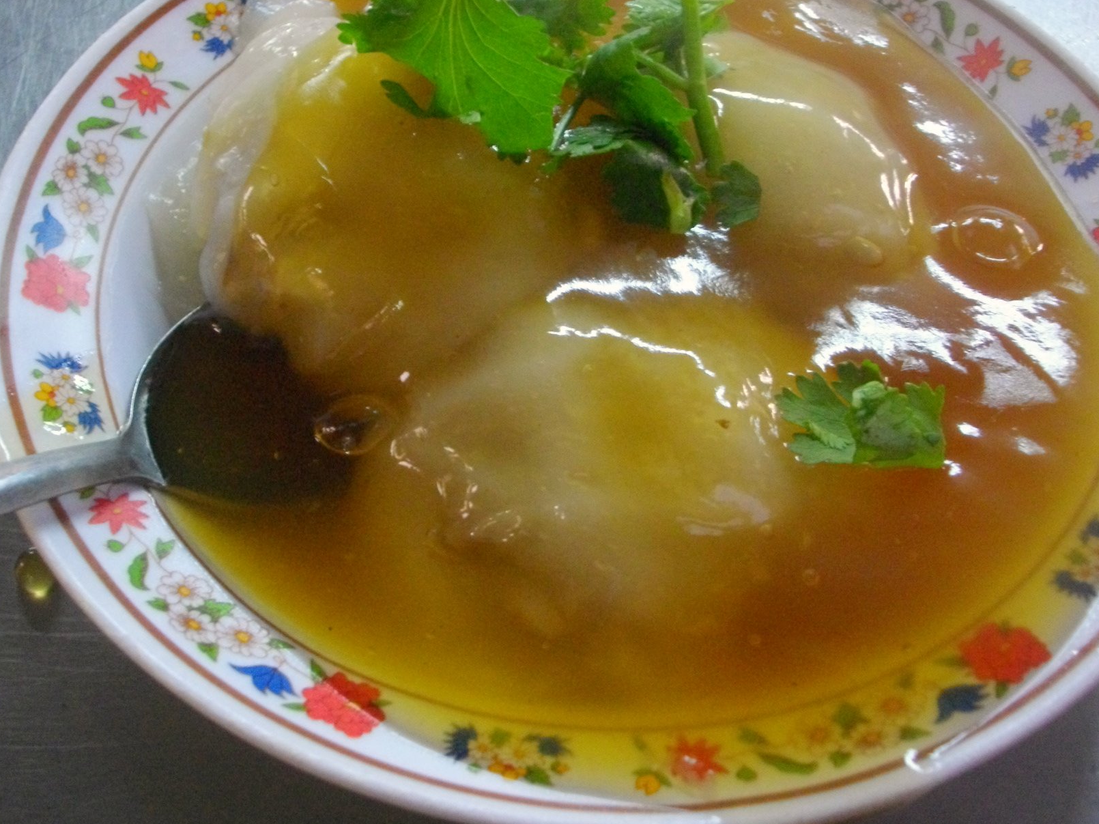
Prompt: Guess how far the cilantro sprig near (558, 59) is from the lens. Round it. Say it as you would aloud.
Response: Nineteen centimetres

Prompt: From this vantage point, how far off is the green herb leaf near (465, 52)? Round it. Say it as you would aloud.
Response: Eighteen centimetres

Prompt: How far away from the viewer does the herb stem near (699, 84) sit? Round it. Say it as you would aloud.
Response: Nineteen centimetres

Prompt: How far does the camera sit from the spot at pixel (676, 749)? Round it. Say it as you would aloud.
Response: Seventeen centimetres

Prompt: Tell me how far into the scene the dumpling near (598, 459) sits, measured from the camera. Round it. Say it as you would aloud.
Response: Eighteen centimetres

